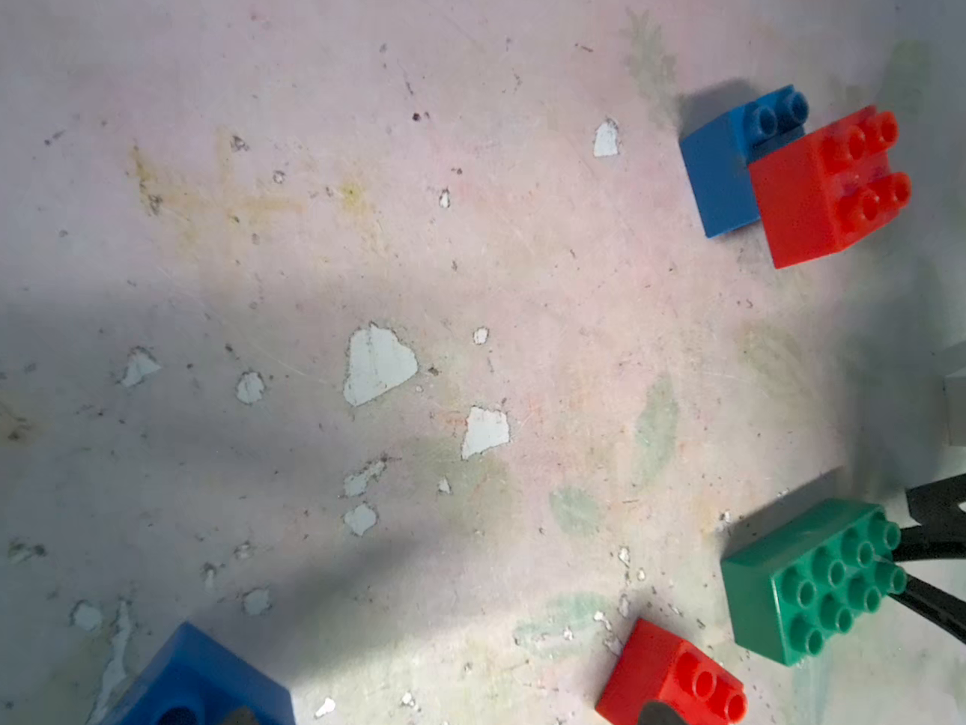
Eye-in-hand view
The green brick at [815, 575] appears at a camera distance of 17 cm.
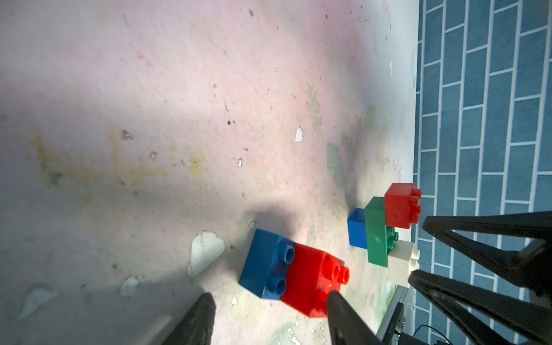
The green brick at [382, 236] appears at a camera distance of 19 cm.
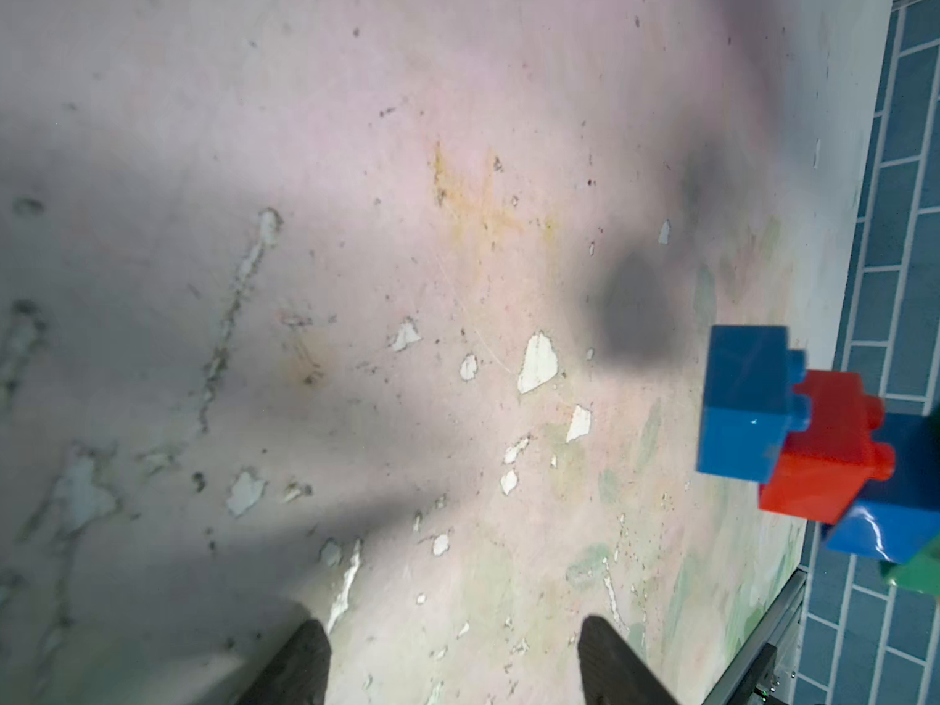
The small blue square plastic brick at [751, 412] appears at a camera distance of 11 cm.
